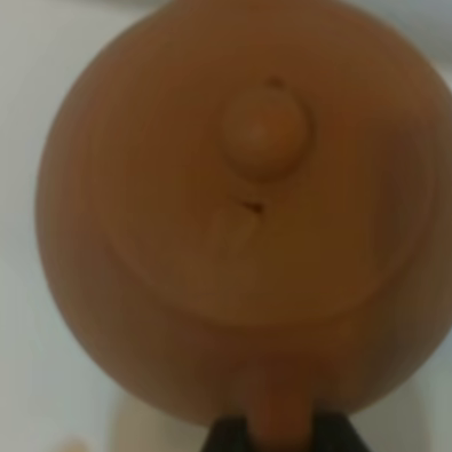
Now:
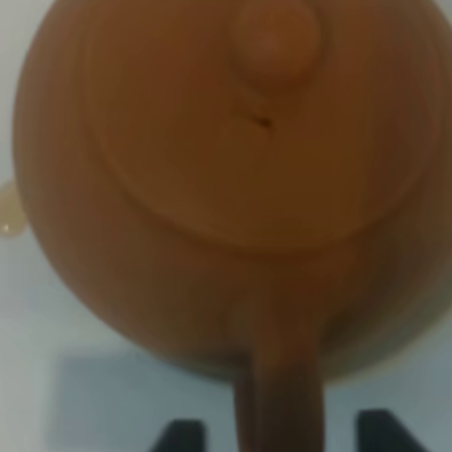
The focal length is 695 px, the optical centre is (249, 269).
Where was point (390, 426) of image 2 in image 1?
on the gripper
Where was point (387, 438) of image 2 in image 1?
on the gripper
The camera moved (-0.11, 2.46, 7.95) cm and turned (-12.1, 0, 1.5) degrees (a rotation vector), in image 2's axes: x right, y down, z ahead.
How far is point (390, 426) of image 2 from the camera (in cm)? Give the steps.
Same point in image 1: it moves with the camera, so can't triangulate
Depth by eye ≈ 10.6 cm
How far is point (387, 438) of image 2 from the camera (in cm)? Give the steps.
Same point in image 1: it moves with the camera, so can't triangulate
Depth by eye ≈ 10.4 cm
